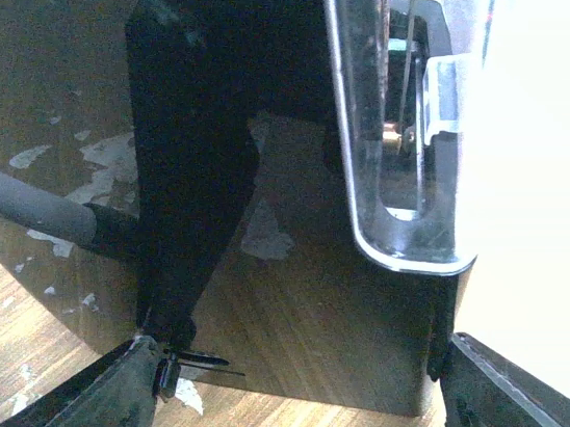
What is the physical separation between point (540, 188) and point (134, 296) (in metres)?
0.143

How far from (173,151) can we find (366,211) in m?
0.032

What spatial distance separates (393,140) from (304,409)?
0.080 m

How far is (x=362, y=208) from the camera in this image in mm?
62

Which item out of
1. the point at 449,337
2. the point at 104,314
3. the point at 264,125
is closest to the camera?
the point at 264,125

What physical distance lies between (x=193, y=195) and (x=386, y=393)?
0.066m

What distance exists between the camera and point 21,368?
0.389ft

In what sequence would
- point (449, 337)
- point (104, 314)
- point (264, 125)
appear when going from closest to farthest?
point (264, 125) → point (449, 337) → point (104, 314)

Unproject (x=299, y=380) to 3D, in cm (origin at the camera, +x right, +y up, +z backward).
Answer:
(0.4, -4.2, -10.2)

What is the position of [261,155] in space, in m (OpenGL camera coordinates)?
(-0.003, 0.009, -0.061)

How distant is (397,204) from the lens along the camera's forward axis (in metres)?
0.061

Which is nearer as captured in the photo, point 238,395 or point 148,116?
point 148,116

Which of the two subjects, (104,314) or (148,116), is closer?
(148,116)

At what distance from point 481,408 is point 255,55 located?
0.069 meters

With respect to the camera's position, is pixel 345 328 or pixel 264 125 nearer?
pixel 264 125

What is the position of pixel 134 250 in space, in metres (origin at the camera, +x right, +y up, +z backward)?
(-0.030, -0.008, -0.083)

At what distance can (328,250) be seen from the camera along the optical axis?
7.0 cm

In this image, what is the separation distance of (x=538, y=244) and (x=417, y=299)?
0.087 m

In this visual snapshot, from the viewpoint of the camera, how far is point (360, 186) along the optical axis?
0.060 metres

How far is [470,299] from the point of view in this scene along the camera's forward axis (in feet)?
0.402

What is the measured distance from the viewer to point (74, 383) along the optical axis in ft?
0.230

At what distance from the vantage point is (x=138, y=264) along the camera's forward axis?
0.086m

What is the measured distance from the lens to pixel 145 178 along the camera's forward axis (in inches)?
2.77
